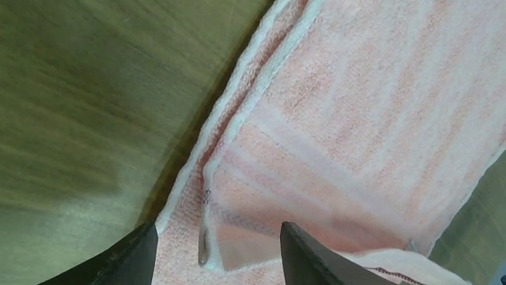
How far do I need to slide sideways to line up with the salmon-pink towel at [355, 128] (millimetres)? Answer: 94 mm to the right
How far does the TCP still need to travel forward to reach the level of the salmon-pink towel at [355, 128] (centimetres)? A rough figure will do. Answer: About 10 cm
